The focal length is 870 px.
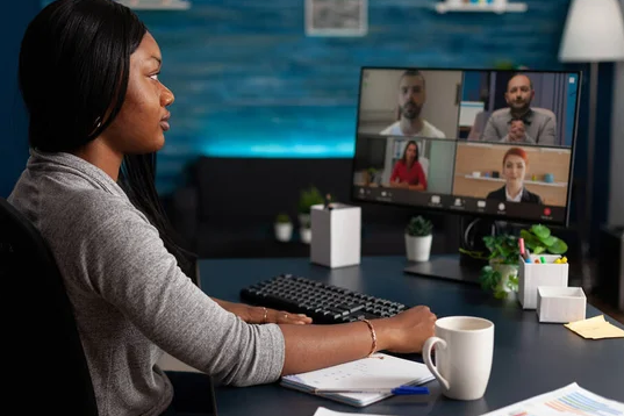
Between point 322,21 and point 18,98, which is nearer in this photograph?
point 18,98

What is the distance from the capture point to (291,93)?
203 inches

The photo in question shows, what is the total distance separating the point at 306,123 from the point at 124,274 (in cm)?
404

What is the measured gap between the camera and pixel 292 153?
521 cm

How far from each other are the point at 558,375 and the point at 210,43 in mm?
4042

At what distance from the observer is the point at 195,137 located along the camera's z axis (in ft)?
16.7

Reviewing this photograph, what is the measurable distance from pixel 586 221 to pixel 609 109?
0.91 meters

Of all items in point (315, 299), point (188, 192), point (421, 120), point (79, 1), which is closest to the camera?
point (79, 1)

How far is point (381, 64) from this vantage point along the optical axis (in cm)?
517

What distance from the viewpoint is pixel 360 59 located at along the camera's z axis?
17.0ft

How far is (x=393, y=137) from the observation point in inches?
87.5

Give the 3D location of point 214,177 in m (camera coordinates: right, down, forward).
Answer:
(-0.55, -0.17, 4.84)

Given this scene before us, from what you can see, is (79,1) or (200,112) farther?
(200,112)

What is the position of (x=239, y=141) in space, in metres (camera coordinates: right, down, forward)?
(-0.43, -0.40, 5.15)

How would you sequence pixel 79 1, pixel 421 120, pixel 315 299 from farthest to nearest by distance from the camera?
1. pixel 421 120
2. pixel 315 299
3. pixel 79 1

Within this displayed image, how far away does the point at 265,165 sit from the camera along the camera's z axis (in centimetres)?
489

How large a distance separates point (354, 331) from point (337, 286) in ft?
1.59

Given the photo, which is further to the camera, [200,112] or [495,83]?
[200,112]

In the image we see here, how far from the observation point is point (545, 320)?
164 centimetres

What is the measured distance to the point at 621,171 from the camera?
5356mm

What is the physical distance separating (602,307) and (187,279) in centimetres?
377

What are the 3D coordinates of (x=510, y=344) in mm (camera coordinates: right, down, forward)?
(346, 238, 1513)

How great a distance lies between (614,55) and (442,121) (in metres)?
3.19
